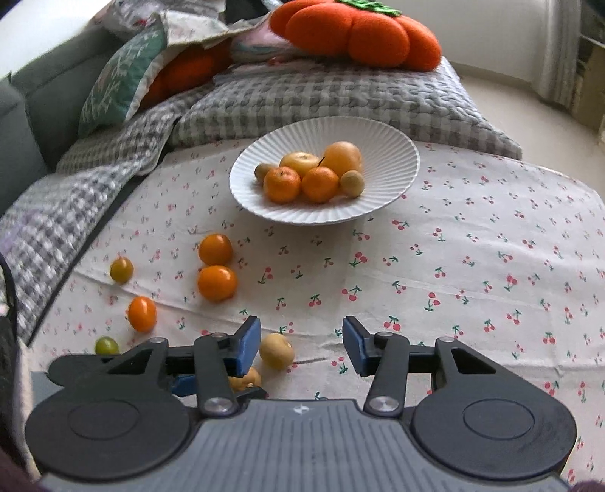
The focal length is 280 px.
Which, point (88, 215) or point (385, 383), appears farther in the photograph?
point (88, 215)

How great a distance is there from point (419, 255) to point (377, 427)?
0.227 meters

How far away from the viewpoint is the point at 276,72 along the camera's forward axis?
0.484 metres

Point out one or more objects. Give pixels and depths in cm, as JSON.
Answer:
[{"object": "white ribbed plate", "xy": [397, 151], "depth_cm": 29.4}, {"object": "grey checked blanket", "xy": [321, 94], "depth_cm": 38.7}, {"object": "orange pumpkin cushion", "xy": [355, 34], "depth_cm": 36.4}]

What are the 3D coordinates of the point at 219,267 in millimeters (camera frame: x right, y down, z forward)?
(-73, 9, 249)

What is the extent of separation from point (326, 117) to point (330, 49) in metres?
0.179

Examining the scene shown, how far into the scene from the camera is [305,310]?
23.4 cm

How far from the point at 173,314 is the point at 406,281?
22.3 cm

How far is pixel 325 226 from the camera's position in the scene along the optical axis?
0.943 ft

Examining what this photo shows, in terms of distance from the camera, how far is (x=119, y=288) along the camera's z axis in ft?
0.954

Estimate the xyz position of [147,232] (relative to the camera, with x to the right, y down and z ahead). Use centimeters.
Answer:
(-21.0, -3.4, 34.6)

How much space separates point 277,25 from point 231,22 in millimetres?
654

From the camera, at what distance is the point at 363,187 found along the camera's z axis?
26.8 centimetres

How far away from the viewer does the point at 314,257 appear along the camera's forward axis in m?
0.266

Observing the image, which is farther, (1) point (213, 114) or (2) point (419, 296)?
(1) point (213, 114)

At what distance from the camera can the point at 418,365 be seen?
0.085 meters

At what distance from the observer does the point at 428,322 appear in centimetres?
20.8

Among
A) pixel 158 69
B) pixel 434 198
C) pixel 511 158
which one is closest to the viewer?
pixel 434 198
